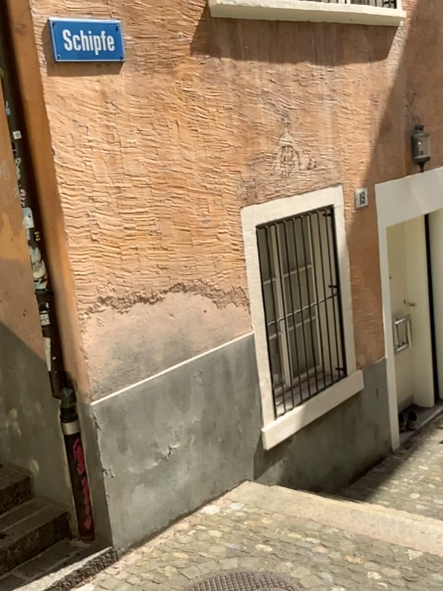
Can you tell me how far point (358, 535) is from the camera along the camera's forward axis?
4.64m

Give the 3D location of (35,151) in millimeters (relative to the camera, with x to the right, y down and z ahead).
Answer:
(-967, -747, 4196)

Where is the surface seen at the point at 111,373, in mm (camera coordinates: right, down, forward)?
(-635, 448, 4607)

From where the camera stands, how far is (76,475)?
4.60 metres

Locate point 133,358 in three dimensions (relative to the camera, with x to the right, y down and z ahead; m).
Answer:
(-0.52, 0.37, 4.76)

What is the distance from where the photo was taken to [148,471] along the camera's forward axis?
4885 millimetres

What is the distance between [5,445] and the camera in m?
4.99

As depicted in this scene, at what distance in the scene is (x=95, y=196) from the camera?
4438 mm

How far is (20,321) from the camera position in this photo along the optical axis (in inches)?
182

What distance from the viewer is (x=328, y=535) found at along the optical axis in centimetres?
468

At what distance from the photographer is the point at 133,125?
4.64m

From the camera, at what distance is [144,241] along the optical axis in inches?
188
